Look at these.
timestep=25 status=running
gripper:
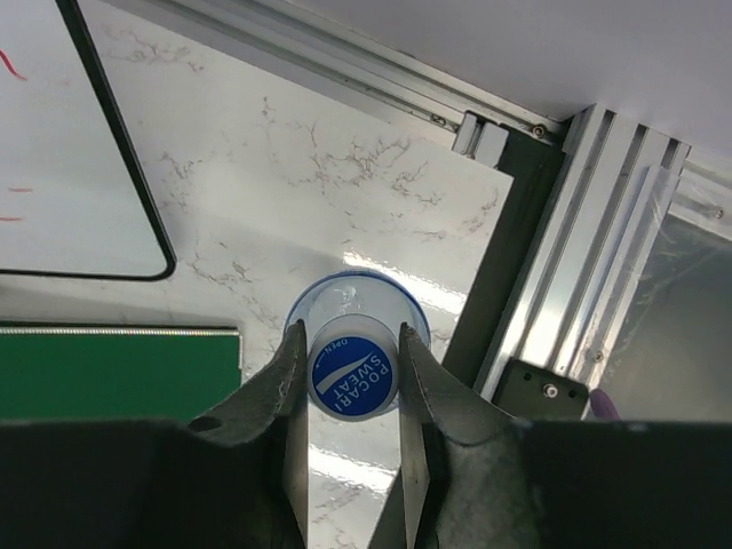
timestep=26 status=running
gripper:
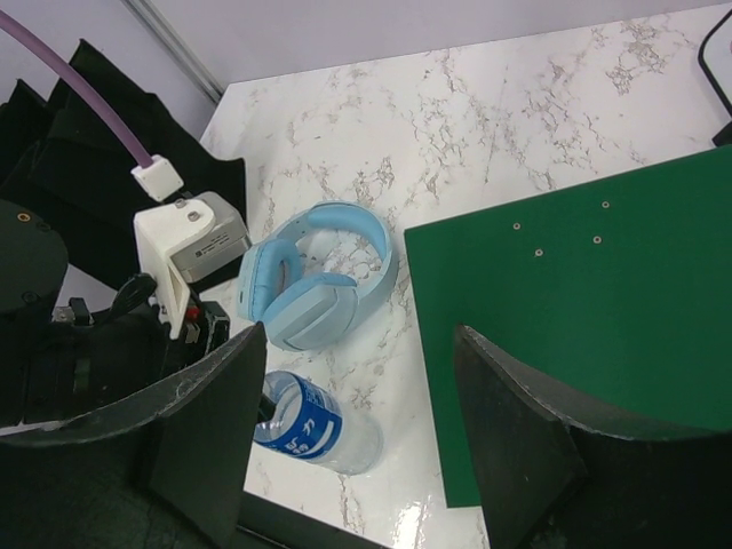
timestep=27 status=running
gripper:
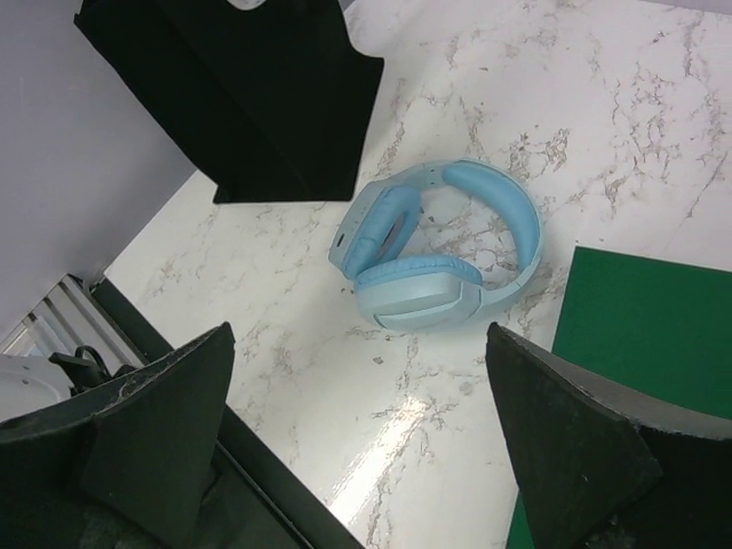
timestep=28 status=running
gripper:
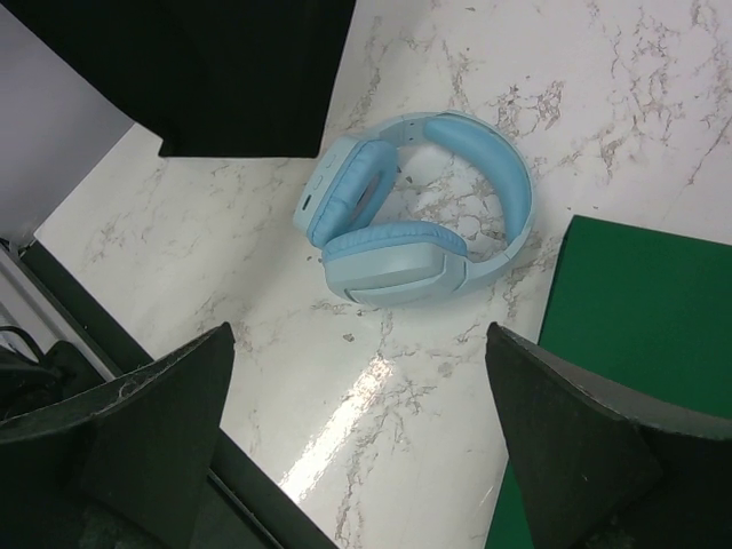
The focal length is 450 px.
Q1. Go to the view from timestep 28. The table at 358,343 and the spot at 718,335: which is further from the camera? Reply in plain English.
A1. The table at 358,343.

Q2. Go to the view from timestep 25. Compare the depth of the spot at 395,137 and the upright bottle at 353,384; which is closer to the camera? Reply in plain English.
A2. The upright bottle at 353,384 is in front.

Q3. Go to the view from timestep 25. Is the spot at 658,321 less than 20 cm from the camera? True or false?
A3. False.

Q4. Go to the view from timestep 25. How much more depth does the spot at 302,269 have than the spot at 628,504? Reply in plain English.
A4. Estimated 31.0 cm.

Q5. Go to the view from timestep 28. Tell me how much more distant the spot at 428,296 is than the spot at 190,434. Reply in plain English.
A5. 24.1 cm, approximately.

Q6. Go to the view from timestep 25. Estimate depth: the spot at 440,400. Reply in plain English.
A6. The camera is 8.5 cm from the spot at 440,400.

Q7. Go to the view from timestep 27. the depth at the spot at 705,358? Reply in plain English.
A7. The depth is 32.5 cm.

